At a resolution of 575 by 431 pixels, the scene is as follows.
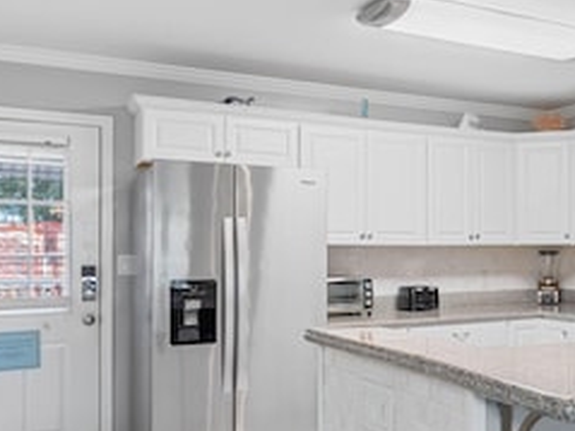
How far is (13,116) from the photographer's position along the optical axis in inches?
166

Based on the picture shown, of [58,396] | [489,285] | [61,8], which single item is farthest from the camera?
[489,285]

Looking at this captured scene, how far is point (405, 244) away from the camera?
462cm

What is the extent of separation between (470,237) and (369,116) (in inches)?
40.8

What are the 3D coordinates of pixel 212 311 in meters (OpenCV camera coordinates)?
(-0.35, 0.48, 3.78)

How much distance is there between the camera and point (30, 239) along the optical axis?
4.25 m

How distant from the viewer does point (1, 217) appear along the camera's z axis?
423 centimetres

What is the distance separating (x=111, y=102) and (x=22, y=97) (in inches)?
17.5

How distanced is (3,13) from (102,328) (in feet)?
5.60

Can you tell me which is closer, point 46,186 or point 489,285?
point 46,186

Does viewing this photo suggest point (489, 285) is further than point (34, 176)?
Yes

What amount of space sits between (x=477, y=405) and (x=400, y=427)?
304 mm

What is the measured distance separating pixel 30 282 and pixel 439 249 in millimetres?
2518

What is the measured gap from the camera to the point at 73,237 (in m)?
4.31

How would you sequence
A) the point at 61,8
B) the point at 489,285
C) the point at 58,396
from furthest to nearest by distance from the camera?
the point at 489,285, the point at 58,396, the point at 61,8

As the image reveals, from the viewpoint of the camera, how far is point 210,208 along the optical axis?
12.4ft

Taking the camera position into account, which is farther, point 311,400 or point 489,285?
point 489,285

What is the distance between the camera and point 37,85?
4.28m

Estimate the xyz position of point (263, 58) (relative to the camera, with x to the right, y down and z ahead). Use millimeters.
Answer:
(-108, -856, 4178)

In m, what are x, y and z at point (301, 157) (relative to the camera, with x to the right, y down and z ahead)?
(0.10, -0.33, 4.33)

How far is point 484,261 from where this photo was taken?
16.7ft

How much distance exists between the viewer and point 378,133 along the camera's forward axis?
14.8ft

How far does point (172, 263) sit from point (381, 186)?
1.44m
